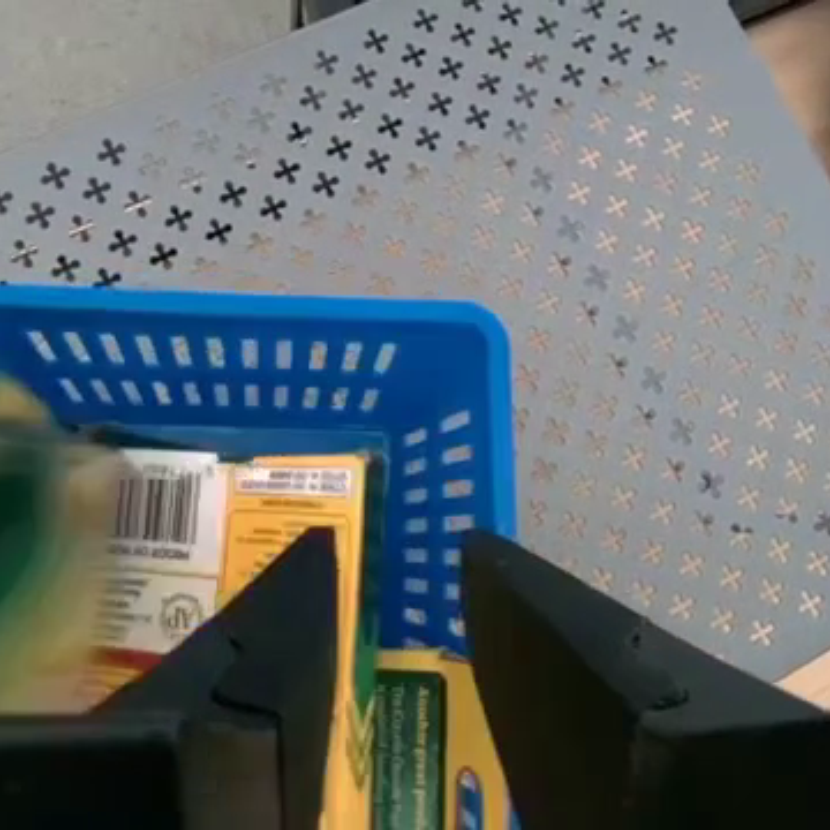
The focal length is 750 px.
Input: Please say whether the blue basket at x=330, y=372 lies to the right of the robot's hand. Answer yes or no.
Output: no
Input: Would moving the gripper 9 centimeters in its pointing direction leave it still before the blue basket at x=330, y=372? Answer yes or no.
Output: no
